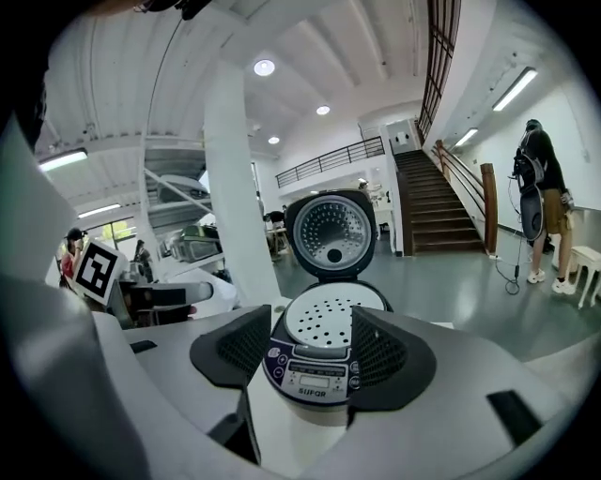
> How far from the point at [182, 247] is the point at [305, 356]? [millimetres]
1123 mm
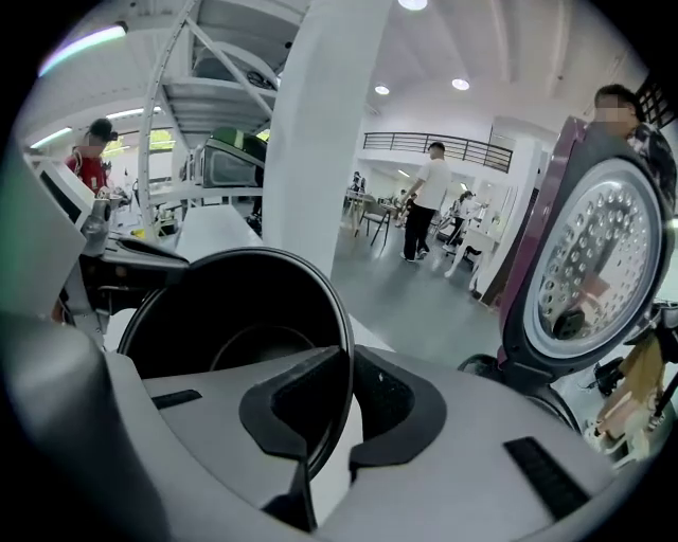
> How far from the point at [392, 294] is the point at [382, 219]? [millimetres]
1325 mm
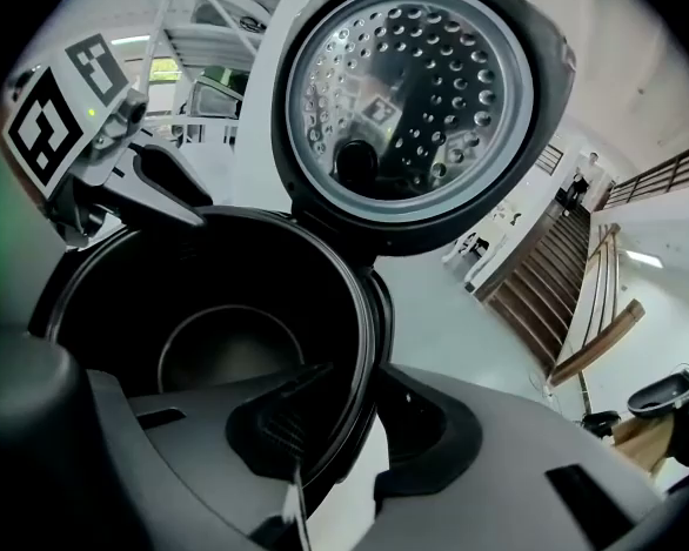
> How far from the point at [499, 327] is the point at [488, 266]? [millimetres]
677 mm
